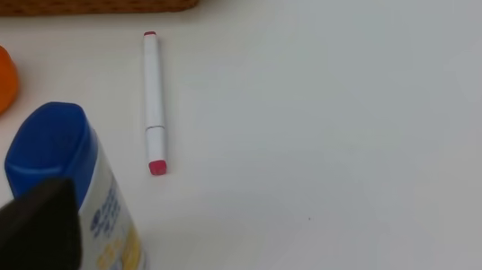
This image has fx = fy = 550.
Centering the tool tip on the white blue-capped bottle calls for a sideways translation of 3.8 in to the left.
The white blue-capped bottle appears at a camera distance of 9.9 in.
